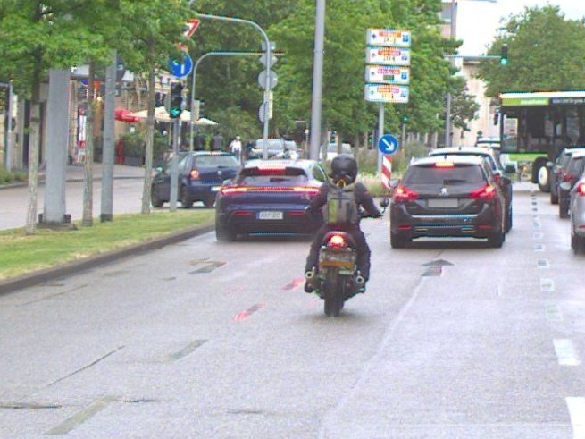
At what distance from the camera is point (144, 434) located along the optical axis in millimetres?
17722

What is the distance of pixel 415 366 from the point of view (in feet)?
76.1

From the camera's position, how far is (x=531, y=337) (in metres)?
26.6

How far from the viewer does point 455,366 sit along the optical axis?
23.2m

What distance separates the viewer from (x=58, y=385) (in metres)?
21.4

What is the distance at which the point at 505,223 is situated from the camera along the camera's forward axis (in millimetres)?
47593

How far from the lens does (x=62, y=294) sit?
34680mm

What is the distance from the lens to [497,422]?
1869 centimetres

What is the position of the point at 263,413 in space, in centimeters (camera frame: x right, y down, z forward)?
(-18, 120, 1910)

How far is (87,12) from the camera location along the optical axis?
5094 centimetres
